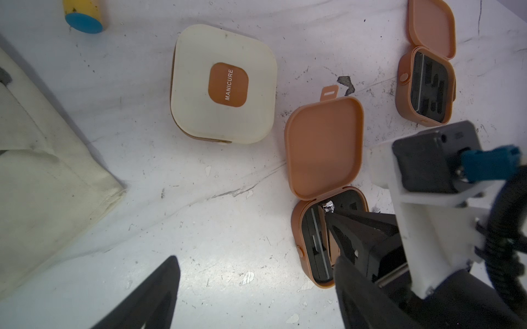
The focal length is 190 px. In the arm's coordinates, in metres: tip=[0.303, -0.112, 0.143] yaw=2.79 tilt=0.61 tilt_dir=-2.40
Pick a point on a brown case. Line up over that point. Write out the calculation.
Brown case: at (324, 126)
Spot straight below the gripper: (226, 216)
Offset right in the image ≈ 0.111 m
Offset up in the image ≈ 0.098 m
Image right, in the arm's axes = (cos(yaw), sin(yaw)) = (cos(2.79), sin(2.79)) = (-0.939, 0.344)
Image up, in the arm's axes = (-sin(yaw), cos(yaw)) = (-0.344, -0.939)
Move = offset right × image right + offset up × image up = 0.111 × (-0.939, 0.344) + 0.098 × (-0.344, -0.939) = (-0.138, -0.054) m
Target = tip + move = (0.303, -0.112) + (-0.138, -0.054) = (0.165, -0.166) m
Distance to move = √((-0.138)² + (-0.054)²) = 0.148 m
Lined up before the move (within 0.02 m)? 0.148 ≥ 0.02, so no
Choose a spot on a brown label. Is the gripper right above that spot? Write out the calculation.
Brown label: at (227, 79)
Spot straight below the gripper: (226, 216)
Offset right in the image ≈ -0.004 m
Offset up in the image ≈ 0.138 m
Image right, in the arm's axes = (cos(yaw), sin(yaw)) = (cos(2.79), sin(2.79)) = (-0.939, 0.344)
Image up, in the arm's axes = (-sin(yaw), cos(yaw)) = (-0.344, -0.939)
Move = offset right × image right + offset up × image up = -0.004 × (-0.939, 0.344) + 0.138 × (-0.344, -0.939) = (-0.044, -0.131) m
Target = tip + move = (0.303, -0.112) + (-0.044, -0.131) = (0.259, -0.243) m
Distance to move = √((-0.044)² + (-0.131)²) = 0.138 m
Lined up (within 0.02 m)? 0.138 ≥ 0.02, so no
